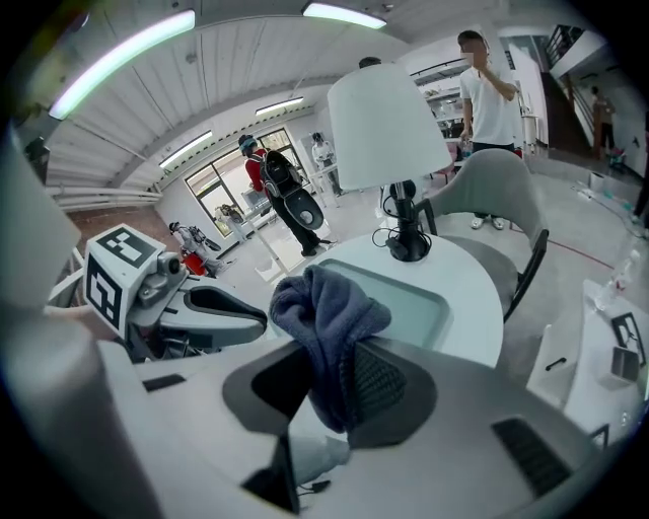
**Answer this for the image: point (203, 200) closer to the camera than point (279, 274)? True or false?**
False.

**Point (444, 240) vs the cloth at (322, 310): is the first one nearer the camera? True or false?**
False.

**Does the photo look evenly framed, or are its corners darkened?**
The corners are dark, with fisheye distortion.

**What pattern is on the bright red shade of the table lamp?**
The lampshade is plain white, not red.

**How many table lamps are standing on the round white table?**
There is one lamp on the round table.

